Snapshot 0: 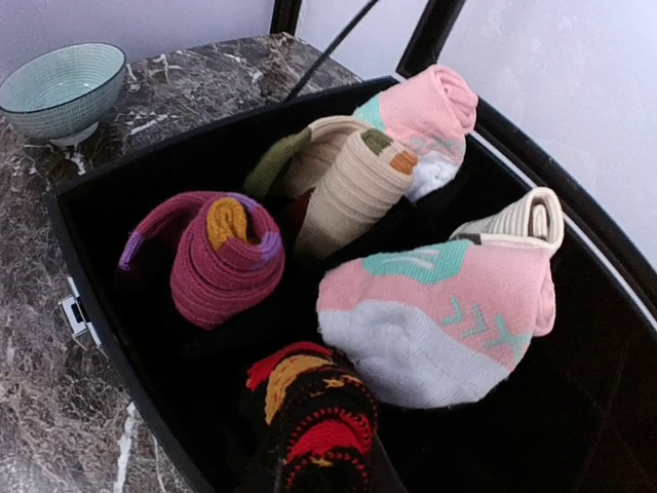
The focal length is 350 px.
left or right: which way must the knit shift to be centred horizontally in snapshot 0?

Right.

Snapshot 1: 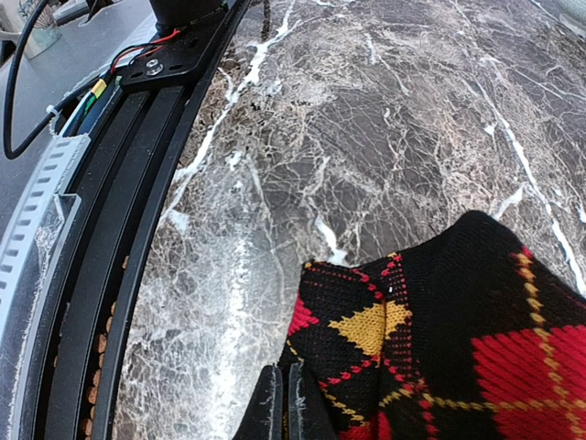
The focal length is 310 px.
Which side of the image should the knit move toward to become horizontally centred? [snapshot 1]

Left.

